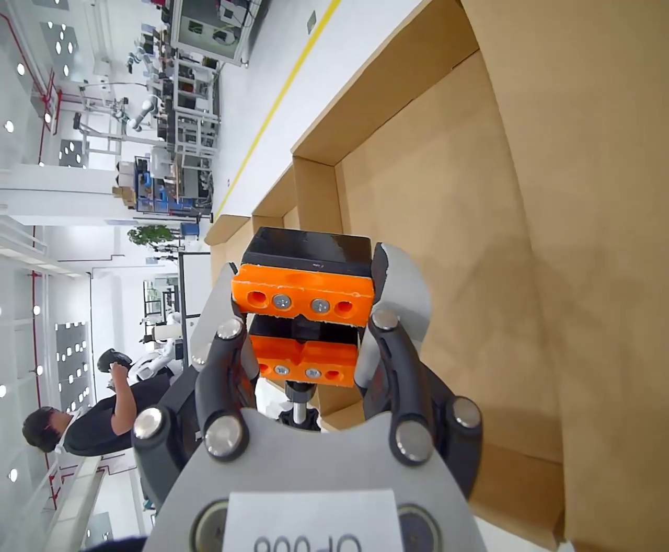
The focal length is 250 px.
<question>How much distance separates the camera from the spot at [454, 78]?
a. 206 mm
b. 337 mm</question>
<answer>a</answer>
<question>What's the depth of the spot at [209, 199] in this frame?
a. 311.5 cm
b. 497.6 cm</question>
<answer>b</answer>
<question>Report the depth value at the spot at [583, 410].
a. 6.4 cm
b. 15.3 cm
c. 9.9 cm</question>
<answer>c</answer>
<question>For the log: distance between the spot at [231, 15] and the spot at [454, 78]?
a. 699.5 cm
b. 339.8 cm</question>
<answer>b</answer>
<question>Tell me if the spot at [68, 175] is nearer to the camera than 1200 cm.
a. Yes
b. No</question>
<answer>a</answer>
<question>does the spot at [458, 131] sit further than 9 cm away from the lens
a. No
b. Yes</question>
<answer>b</answer>
